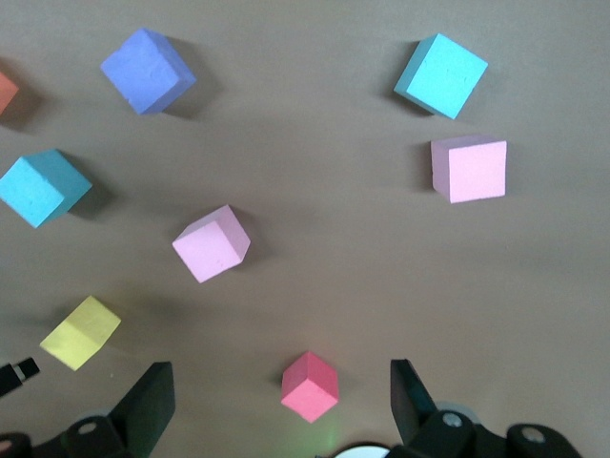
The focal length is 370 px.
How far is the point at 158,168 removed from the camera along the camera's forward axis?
46.1cm

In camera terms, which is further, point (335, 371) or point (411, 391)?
point (335, 371)

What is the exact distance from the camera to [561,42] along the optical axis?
39.8 centimetres

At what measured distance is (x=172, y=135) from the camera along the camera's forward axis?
44.7 cm

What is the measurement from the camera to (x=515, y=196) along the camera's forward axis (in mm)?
461

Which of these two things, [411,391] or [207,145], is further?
[207,145]

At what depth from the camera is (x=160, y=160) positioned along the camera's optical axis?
458 millimetres

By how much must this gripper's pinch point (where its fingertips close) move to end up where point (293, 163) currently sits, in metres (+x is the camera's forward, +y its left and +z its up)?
(0.291, 0.006, 0.142)

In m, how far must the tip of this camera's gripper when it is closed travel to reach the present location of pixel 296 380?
0.39

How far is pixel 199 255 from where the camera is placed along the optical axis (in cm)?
43.8

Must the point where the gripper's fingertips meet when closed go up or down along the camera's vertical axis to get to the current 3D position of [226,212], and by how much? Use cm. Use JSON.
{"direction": "up", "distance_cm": 8.3}

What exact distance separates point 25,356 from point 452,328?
66.3 cm

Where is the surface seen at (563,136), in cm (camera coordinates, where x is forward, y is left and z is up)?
(43.3, -30.4, 11.1)

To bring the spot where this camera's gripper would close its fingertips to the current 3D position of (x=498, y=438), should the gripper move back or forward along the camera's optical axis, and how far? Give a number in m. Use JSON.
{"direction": "back", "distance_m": 0.060}

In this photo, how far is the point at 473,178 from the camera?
15.48 inches

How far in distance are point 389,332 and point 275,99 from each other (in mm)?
358

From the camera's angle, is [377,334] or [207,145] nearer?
[207,145]

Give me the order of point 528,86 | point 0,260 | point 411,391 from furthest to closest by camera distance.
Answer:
1. point 0,260
2. point 528,86
3. point 411,391

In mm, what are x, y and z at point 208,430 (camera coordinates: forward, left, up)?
(627, 169, -343)

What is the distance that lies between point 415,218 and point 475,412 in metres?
0.36

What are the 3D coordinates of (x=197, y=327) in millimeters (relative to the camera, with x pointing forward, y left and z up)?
(549, 163, -145)

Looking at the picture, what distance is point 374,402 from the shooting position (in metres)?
0.59

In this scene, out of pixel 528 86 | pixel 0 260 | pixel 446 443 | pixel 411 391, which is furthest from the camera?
pixel 0 260

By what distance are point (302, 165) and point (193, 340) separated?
31.5 cm

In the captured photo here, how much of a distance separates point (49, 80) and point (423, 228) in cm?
48.9

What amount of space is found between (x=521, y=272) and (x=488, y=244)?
0.07 m

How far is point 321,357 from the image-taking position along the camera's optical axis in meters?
0.56
